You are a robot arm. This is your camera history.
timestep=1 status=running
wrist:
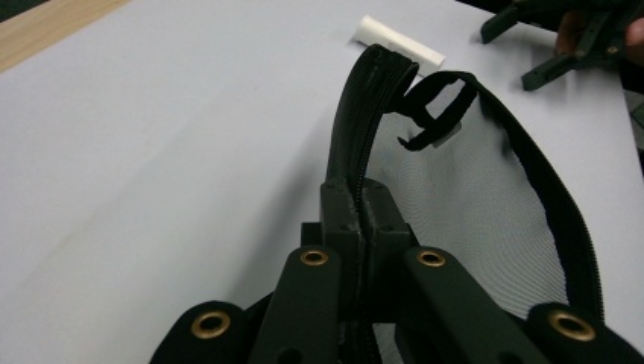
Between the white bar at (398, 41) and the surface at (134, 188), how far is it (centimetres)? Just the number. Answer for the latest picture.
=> 26.3
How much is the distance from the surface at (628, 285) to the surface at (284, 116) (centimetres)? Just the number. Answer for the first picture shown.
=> 27.0
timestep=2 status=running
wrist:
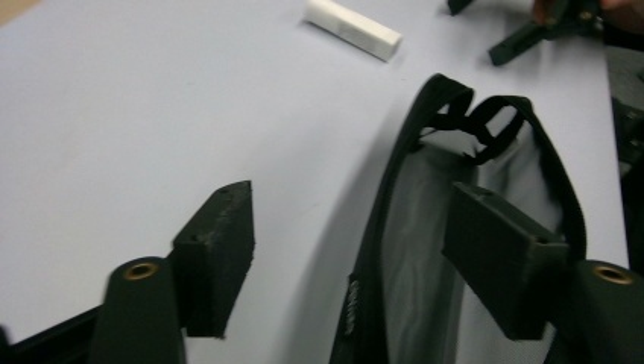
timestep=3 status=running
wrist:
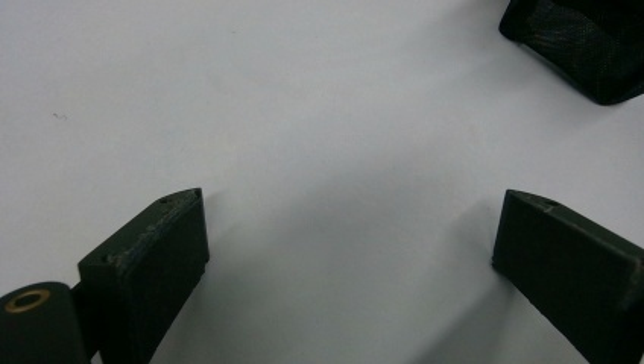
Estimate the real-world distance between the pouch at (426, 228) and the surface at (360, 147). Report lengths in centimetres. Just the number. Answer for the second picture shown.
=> 7.4
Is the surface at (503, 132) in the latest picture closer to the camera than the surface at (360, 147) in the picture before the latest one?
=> Yes
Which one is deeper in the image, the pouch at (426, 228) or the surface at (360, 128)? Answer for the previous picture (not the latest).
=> surface at (360, 128)
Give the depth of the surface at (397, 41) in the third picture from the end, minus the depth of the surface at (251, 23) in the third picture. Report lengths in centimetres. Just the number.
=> 17.0
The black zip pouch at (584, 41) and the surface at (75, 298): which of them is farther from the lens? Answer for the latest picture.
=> black zip pouch at (584, 41)
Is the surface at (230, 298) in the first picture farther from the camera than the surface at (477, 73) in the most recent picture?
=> Yes
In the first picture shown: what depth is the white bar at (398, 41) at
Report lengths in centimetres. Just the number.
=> 31.8
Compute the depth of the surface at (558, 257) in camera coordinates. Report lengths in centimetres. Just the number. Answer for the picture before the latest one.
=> 6.8
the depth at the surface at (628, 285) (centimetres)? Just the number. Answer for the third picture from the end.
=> 21.8
